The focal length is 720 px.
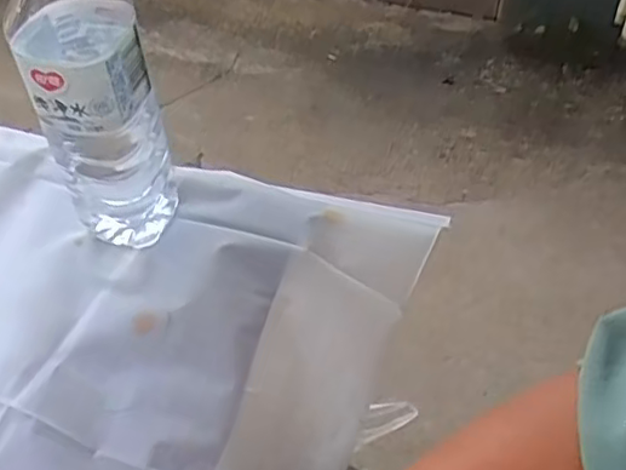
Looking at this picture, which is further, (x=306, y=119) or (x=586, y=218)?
(x=306, y=119)

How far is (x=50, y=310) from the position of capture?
1.420 ft

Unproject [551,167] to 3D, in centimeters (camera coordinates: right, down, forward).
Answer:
(42.1, -12.0, 131.4)

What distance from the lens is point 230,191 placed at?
48.9 centimetres

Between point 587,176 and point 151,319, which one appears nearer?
point 151,319

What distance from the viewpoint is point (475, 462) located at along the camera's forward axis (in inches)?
11.94

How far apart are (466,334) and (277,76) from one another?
0.77 m

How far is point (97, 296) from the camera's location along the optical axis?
17.28 inches

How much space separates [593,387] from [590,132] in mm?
1153

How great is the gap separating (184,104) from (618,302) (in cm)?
84.0

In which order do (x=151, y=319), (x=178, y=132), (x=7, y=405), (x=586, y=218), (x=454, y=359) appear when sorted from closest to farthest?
1. (x=7, y=405)
2. (x=151, y=319)
3. (x=454, y=359)
4. (x=586, y=218)
5. (x=178, y=132)

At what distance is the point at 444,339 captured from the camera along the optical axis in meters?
1.03

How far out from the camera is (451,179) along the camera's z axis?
1.31 meters

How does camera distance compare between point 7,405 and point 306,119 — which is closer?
point 7,405

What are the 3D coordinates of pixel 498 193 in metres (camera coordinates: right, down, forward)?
(0.315, -0.073, 1.263)

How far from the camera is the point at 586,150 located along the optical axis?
4.410ft

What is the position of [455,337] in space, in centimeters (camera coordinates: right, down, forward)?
(19.8, 14.2, 103.7)

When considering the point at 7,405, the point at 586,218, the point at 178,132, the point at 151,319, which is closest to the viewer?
the point at 7,405

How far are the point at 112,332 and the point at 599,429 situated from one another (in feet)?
0.85

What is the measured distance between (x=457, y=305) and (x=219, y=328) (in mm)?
708

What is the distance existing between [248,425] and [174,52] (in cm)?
136.1

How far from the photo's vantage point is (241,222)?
0.47m

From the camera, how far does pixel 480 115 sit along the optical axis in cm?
145.1
